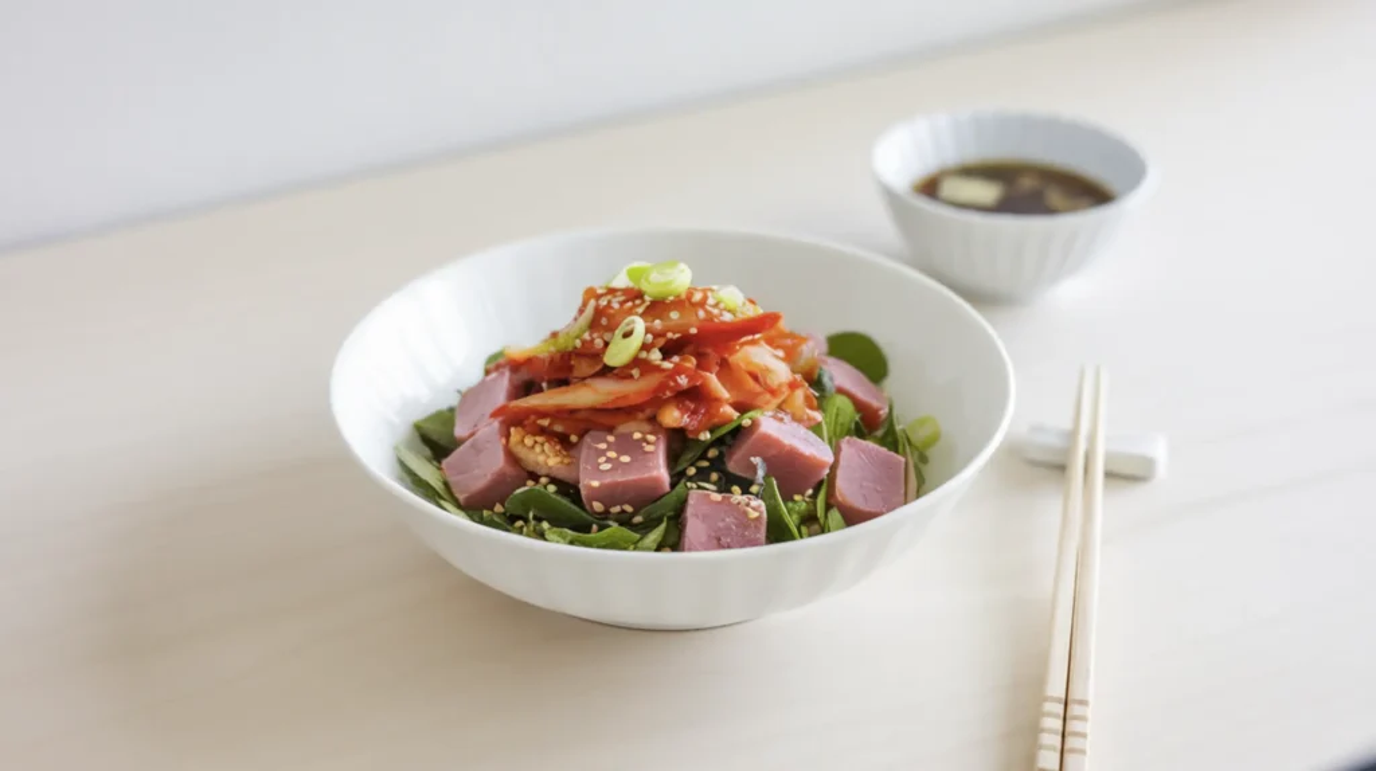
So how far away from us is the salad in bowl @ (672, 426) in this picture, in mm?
516 mm
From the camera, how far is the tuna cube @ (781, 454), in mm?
512 mm
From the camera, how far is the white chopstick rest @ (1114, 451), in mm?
574 mm
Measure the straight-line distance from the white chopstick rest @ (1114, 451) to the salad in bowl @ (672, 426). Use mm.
154 mm
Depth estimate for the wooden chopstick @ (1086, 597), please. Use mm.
507 mm
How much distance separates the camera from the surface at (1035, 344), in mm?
654 mm
